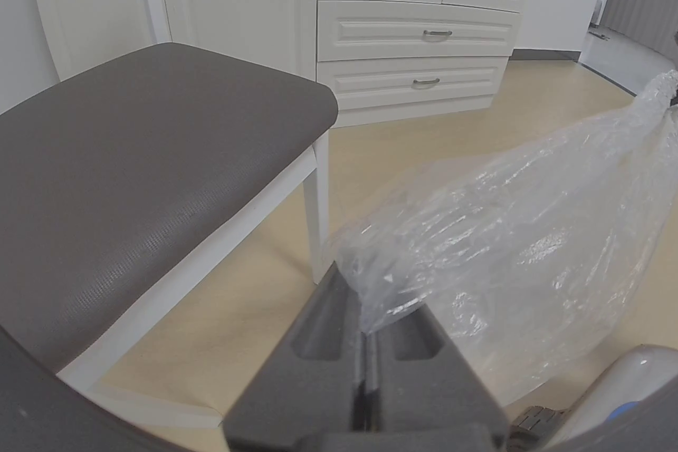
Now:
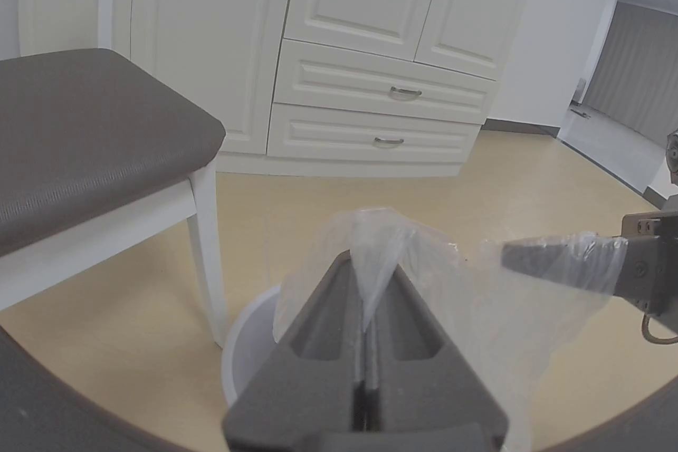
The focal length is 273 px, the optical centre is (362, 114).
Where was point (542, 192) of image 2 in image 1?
[570, 116]
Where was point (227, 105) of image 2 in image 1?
hidden
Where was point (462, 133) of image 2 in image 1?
[492, 66]
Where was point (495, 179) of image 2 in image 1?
[525, 107]
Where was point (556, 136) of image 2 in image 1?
[578, 61]
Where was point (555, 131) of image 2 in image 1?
[576, 55]
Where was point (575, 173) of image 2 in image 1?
[599, 96]
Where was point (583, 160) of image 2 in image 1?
[606, 82]
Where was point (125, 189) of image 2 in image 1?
[287, 156]
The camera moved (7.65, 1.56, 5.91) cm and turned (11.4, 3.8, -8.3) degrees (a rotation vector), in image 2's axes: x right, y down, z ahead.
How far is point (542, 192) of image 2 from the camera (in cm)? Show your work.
Match in image 1: (570, 116)
Lens distortion: too large to triangulate
Estimated depth ≈ 117.2 cm
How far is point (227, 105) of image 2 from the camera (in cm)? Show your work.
Match in image 1: hidden, so can't triangulate
Estimated depth ≈ 71.7 cm
